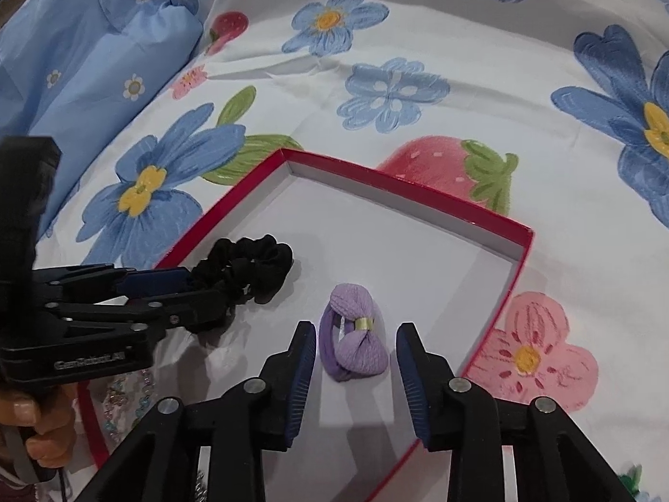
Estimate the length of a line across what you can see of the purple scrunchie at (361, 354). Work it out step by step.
Real size: about 4.7 cm
Opposite edges: (334, 288), (360, 376)
Apparent size = sqrt((360 - 334)^2 + (376 - 288)^2) = 92 px
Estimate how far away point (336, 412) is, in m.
0.135
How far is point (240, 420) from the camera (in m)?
0.064
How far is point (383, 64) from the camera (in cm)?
26.6
